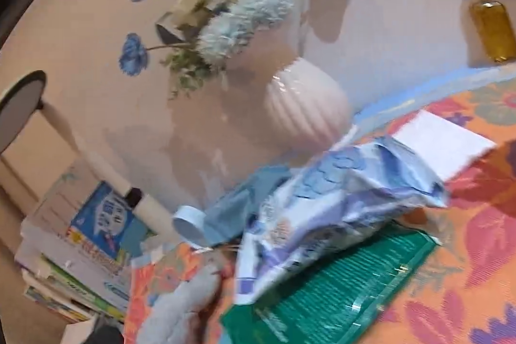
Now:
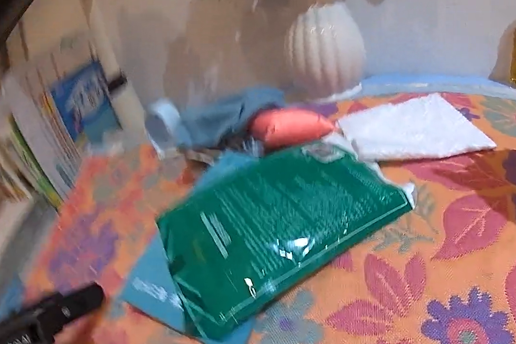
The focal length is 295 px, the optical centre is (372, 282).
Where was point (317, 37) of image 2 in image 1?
[294, 99]
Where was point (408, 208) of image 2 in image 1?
[433, 245]
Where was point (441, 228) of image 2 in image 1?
[465, 254]
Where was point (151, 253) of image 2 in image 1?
out of view
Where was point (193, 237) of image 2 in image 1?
[253, 331]
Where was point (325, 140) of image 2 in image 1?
hidden
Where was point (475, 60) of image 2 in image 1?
[448, 54]
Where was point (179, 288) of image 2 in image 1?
out of view
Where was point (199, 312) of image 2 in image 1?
out of view
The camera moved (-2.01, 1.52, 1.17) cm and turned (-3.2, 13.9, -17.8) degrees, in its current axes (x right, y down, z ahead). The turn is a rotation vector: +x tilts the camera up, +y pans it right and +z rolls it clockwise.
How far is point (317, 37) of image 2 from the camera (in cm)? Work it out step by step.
In image 1: (294, 99)
Lens distortion: too large to triangulate
Depth ≈ 21.3 cm
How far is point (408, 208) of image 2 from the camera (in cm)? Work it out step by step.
In image 1: (433, 245)
Lens distortion: small
With the camera's turn undone = (433, 245) rotated by (3.2, -13.9, 17.8) degrees = (373, 239)
Disparity in x = 373 - 408 = -35 px
Pixels from centre = 373 - 372 = 1 px
Depth = (focal length · move right - pixels from centre · move ahead) / disparity = (295 · (-2.01) - 1 · 1.17) / (-35) = (-592.95 - 1.17) / (-35) = -594.12 / (-35) = 17.0 cm
